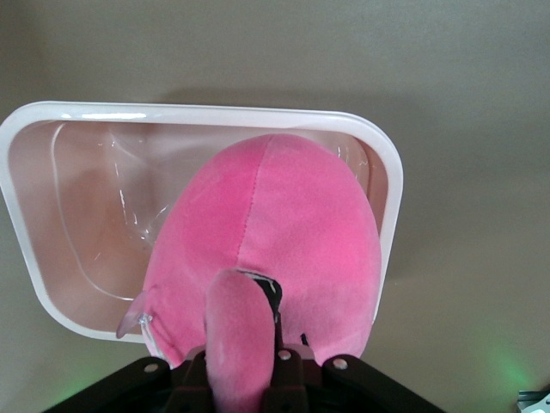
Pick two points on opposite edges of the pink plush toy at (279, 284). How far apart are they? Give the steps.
True size ≈ 12.8 cm
Edges: (174, 205), (363, 348)
Size in pixels = √((363 - 174)² + (348 - 205)²) = 237 px
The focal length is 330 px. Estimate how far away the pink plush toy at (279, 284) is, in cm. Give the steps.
Depth = focal length × true size / size in pixels = 330 × 12.8 / 237 = 17.8 cm
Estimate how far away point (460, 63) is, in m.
0.343
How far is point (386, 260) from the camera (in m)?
0.282
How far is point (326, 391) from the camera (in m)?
0.106
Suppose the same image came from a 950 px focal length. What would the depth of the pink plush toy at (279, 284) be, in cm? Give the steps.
Depth = focal length × true size / size in pixels = 950 × 12.8 / 237 = 51.3 cm
